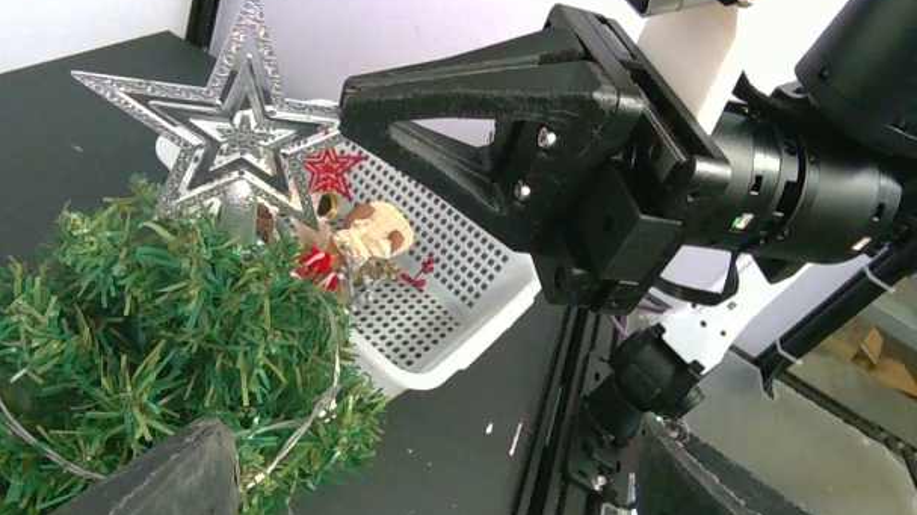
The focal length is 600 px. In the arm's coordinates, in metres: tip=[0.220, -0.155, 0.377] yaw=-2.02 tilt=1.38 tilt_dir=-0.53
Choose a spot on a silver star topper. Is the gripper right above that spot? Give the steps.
Silver star topper: at (237, 133)
Where the gripper would land: below the picture
Error right in the picture ≈ -0.060 m
Error up in the picture ≈ 0.115 m
Picture right, in the arm's axes = (cos(yaw), sin(yaw)) = (cos(-2.02), sin(-2.02)) = (-0.434, -0.901)
Picture up, in the arm's axes = (-sin(yaw), cos(yaw)) = (0.901, -0.434)
Move = error right * picture right + error up * picture up = -0.060 * (-0.434, -0.901) + 0.115 * (0.901, -0.434) = (0.130, 0.004) m
Goal = tip + move = (0.220, -0.155) + (0.130, 0.004) = (0.350, -0.151) m
Length of the move = sqrt(0.130^2 + 0.004^2) = 0.130 m
Lined up (within 0.02 m)? 0.130 >= 0.02, so no
